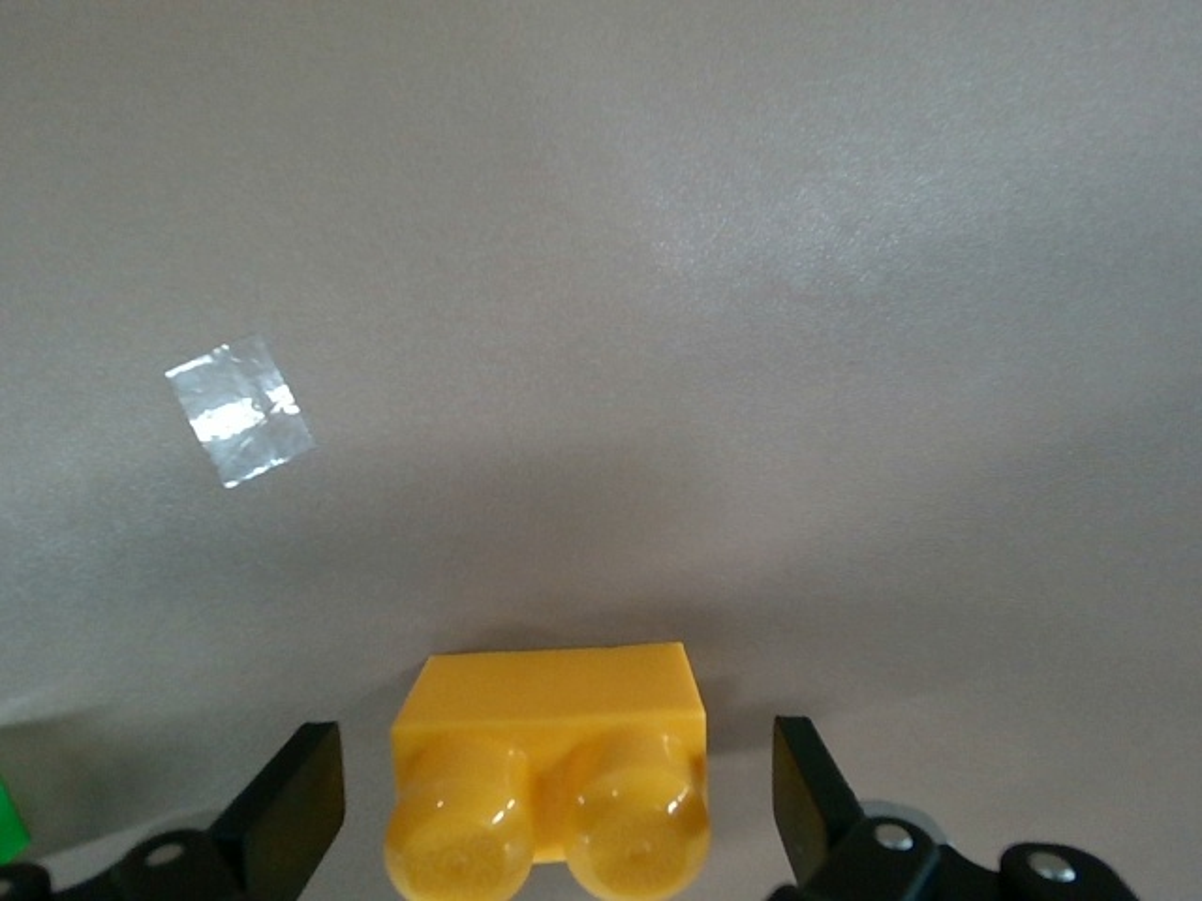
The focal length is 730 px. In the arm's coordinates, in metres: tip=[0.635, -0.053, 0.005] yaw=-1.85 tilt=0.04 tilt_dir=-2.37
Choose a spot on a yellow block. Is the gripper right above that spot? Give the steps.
Yellow block: at (532, 755)
Where the gripper would land: (561, 733)
Offset right in the image: about -0.005 m
Offset up in the image: about 0.006 m (as if seen from straight overhead; perspective puts the point's pixel below the landing spot)
Image right, in the arm's axes = (cos(yaw), sin(yaw)) = (cos(-1.85), sin(-1.85)) = (-0.276, -0.961)
Image up, in the arm's axes = (-sin(yaw), cos(yaw)) = (0.961, -0.276)
Move = offset right * image right + offset up * image up = -0.005 * (-0.276, -0.961) + 0.006 * (0.961, -0.276) = (0.007, 0.003) m
Goal = tip + move = (0.635, -0.053) + (0.007, 0.003) = (0.642, -0.050) m
Distance to move = sqrt(0.007^2 + 0.003^2) = 0.008 m
Lined up (within 0.02 m)? 0.008 < 0.02, so yes
